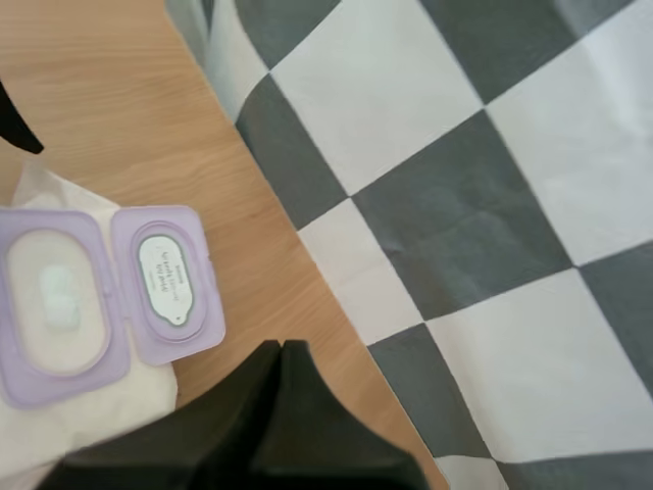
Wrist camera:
Query: How far is the open lid located at (167, 280) from the spot at pixel (244, 128)?
Result: 23.8 centimeters.
Query: how far away is the spot at pixel (587, 430) from the camera in this shot
Result: 34.6 centimeters.
